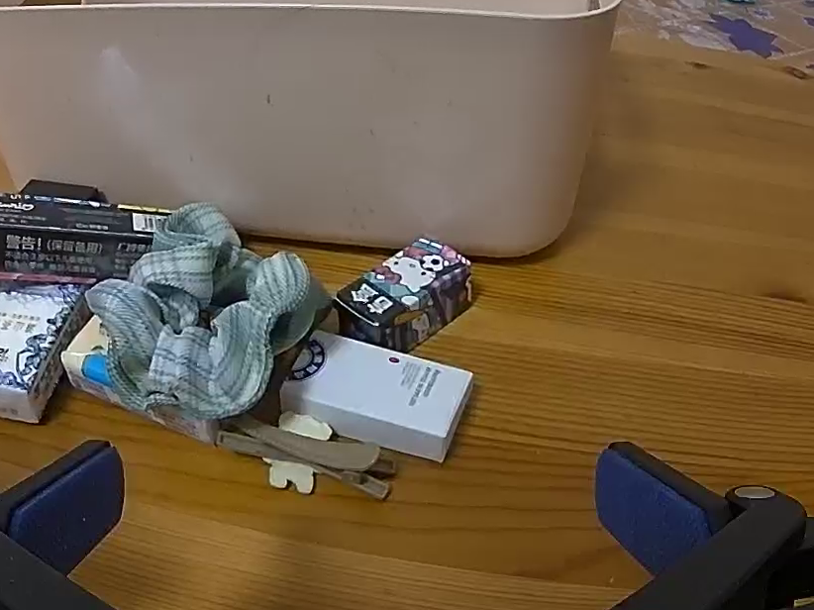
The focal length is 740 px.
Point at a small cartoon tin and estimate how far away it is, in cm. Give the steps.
Pixel: (405, 291)
Opposite edges: (349, 337), (466, 259)
Apparent span = √((466 - 349)² + (337 - 259)²) = 141 px
Actual span ≈ 5.4 cm
Depth = focal length × actual span / apparent span = 740 × 5.4 / 141 = 28.3 cm
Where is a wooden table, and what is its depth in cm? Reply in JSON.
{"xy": [722, 375], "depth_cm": 26.5}
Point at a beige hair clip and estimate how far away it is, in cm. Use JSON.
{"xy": [316, 455], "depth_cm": 23.4}
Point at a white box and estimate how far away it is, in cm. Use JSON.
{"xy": [385, 390], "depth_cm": 24.7}
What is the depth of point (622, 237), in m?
0.328
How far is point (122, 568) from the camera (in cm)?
21.2
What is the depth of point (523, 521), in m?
0.224
